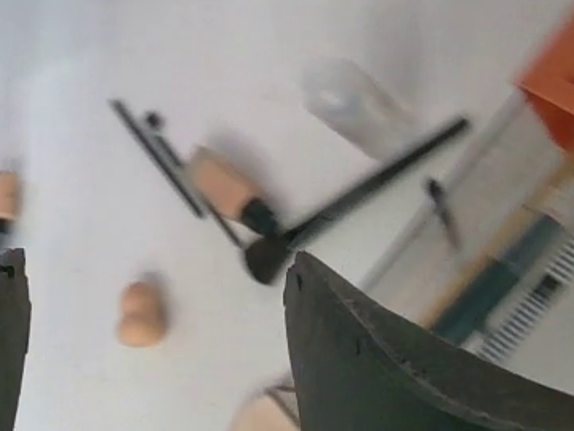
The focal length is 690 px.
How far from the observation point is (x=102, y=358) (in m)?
0.60

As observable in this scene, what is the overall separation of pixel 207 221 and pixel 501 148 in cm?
23.3

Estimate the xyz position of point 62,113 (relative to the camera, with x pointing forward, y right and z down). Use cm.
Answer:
(70.3, -24.1, -10.9)

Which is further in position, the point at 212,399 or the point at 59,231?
the point at 59,231

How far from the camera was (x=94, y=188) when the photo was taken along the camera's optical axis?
651 millimetres

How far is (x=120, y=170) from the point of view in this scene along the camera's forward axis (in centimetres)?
64.1

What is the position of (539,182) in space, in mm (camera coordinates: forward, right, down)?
(307, 102, -14)

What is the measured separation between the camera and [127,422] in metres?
0.57

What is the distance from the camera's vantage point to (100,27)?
2.322 feet

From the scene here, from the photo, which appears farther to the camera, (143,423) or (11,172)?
(11,172)

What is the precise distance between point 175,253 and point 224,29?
0.685 ft

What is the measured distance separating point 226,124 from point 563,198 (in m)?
0.34

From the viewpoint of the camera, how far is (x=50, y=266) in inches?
25.83

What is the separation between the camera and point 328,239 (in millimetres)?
519

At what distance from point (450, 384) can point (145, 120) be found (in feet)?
1.92

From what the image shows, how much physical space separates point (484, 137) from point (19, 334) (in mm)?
403

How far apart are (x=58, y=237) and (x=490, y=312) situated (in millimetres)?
479

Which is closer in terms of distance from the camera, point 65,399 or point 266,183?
point 266,183

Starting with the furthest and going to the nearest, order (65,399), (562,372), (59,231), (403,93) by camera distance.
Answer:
(59,231) → (65,399) → (403,93) → (562,372)

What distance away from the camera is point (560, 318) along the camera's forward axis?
43.6 centimetres

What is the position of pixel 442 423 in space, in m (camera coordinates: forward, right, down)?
(0.072, 0.015, 0.020)

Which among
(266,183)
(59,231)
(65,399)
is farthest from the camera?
(59,231)

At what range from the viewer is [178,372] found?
0.55 metres
